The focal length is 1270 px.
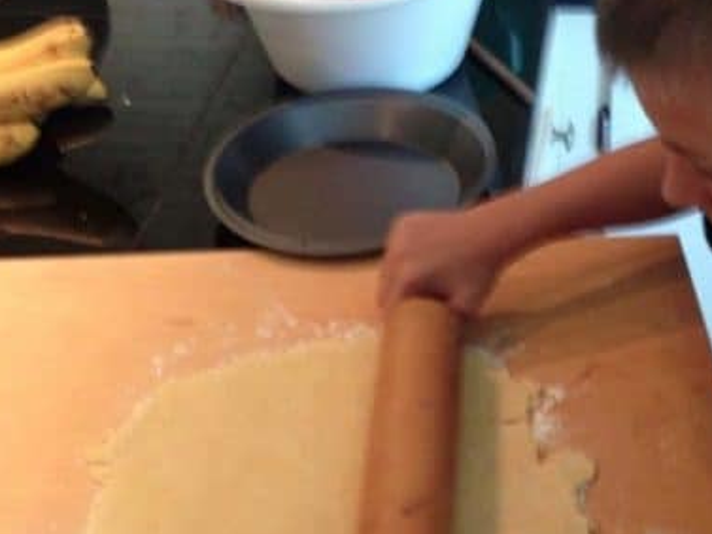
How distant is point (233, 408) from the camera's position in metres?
0.93

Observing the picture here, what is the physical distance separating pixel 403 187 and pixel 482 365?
0.26 meters

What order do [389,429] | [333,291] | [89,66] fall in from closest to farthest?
[389,429], [333,291], [89,66]

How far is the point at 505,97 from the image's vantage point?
125 centimetres

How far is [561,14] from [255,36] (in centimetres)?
33

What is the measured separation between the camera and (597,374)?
0.92 metres

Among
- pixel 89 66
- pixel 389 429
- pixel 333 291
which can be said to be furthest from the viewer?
pixel 89 66

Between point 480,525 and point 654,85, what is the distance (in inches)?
12.5

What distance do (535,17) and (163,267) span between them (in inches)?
21.3

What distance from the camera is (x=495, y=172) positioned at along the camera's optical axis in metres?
1.12

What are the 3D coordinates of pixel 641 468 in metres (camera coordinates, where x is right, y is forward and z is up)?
(0.19, 0.84, -0.14)

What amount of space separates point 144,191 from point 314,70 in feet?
0.65

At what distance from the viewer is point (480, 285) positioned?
3.20 ft

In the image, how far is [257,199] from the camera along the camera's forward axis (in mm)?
1158

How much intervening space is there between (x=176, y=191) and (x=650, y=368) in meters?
0.49

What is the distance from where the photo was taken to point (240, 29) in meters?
1.41

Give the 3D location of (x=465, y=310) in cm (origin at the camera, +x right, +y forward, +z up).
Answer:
(8, 97, -3)

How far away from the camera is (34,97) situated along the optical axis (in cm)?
120

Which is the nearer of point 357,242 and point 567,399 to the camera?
point 567,399

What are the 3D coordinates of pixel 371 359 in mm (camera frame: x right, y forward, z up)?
(12, 962, -70)

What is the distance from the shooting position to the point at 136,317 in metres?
1.03

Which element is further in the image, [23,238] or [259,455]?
[23,238]
